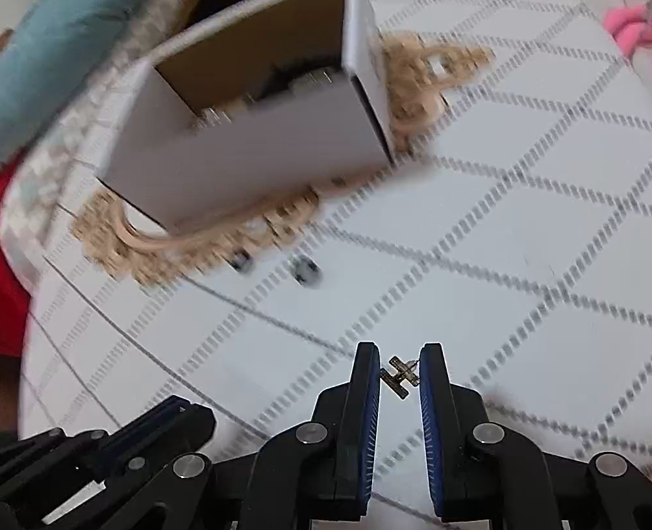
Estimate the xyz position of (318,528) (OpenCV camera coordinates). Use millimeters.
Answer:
(-9, 124, 160)

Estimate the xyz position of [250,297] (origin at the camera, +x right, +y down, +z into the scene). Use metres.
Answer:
(-0.043, 0.018, 0.224)

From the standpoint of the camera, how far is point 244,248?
24.0 cm

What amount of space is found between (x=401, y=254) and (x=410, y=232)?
0.49 inches

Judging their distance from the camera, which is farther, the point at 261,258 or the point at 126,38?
the point at 126,38

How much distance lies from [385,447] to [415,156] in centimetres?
15.4

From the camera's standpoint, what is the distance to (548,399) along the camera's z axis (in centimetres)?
14.2

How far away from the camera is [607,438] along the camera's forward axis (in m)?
0.124

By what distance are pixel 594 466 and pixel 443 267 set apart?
0.442 ft

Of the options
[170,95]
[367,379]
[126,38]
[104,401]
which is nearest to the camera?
[367,379]

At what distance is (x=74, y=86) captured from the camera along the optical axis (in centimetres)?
49.1

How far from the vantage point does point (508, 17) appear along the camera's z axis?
0.234 meters

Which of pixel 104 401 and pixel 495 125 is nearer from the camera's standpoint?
pixel 495 125

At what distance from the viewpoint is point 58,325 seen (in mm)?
307

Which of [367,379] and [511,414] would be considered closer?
[367,379]

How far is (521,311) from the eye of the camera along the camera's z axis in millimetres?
161

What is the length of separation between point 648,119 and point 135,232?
367 millimetres

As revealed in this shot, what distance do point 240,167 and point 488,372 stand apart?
169mm

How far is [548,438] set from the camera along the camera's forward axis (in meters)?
0.136

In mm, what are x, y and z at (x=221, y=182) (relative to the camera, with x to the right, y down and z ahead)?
(-64, -49, 234)

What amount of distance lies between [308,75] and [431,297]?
0.592 feet

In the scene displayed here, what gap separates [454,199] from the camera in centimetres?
19.6

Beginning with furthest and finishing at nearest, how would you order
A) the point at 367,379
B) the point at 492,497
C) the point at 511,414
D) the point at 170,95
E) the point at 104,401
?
the point at 170,95 > the point at 104,401 > the point at 511,414 > the point at 367,379 > the point at 492,497
